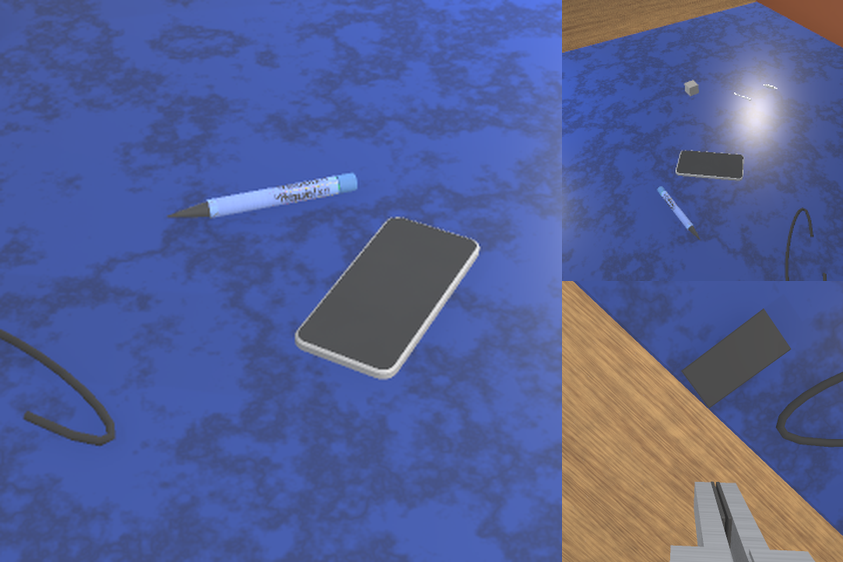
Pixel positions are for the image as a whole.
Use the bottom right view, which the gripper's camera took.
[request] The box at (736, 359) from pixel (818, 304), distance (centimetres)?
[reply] About 7.5 cm.
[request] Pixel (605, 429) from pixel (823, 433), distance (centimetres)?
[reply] About 74.3 cm.
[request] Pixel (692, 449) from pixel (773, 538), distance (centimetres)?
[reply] About 45.6 cm.
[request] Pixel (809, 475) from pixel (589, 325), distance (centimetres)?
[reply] About 77.9 cm.
